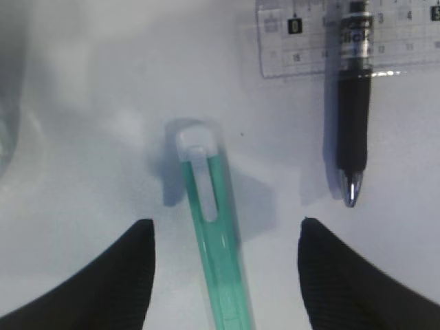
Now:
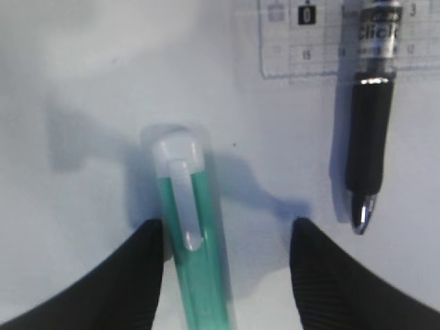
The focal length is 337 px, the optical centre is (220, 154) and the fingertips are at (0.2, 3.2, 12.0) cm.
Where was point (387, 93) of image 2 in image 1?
[366, 86]
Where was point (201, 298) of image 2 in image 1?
[218, 264]
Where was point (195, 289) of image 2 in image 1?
[213, 256]
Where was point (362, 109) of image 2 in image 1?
[346, 100]
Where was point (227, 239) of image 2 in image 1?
[238, 215]
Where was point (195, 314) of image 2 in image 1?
[213, 278]
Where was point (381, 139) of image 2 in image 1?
[364, 125]
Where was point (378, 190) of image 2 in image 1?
[364, 168]
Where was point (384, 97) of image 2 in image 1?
[364, 89]
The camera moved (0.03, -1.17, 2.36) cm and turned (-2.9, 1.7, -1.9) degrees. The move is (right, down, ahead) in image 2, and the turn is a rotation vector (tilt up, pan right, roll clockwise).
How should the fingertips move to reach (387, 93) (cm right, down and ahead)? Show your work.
Match in image 1: (366, 86)
Lens distortion: small
Without the rotation = (366, 86) rotated by (2.9, -1.7, 1.9) degrees = (358, 74)
Parallax in x = 358 - 387 = -29 px
Pixels from centre = 358 - 220 = 138 px
Depth = (focal length * move right - pixels from centre * move ahead) / parallax = (337 * 0.03 - 138 * 2.36) / (-29) = (10.11 - 325.68) / (-29) = -315.57 / (-29) = 10.9 cm
Right of the camera = (x - centre x) * depth / focal length = (387 - 220) * 10.9 / 337 = 5.4 cm
Down from the camera = (y - centre y) * depth / focal length = (93 - 154) * 10.9 / 337 = -2.0 cm
Offset = (right, down, depth) - fingertips = (5.4, -2.0, 10.9) - (0.2, 3.2, 12.0) = (5.2, -5.2, -1.1) cm
Between the fingers? no
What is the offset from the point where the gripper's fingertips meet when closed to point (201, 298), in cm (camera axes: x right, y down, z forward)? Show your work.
Match in image 1: (218, 264)
Lens distortion: small
Without the rotation = (218, 264) rotated by (2.9, -1.7, 1.9) degrees = (205, 245)
Parallax in y = 245 - 298 = -53 px
Pixels from centre = 245 - 154 = 91 px
Depth = (focal length * move down - pixels from centre * move ahead) / parallax = (337 * (-1.17) - 91 * 2.36) / (-53) = (-394.29 - 214.76) / (-53) = -609.05 / (-53) = 11.5 cm
Right of the camera = (x - centre x) * depth / focal length = (201 - 220) * 11.5 / 337 = -0.6 cm
Down from the camera = (y - centre y) * depth / focal length = (298 - 154) * 11.5 / 337 = 4.9 cm
Offset = (right, down, depth) - fingertips = (-0.6, 4.9, 11.5) - (0.2, 3.2, 12.0) = (-0.8, 1.7, -0.5) cm
Between the fingers? maybe
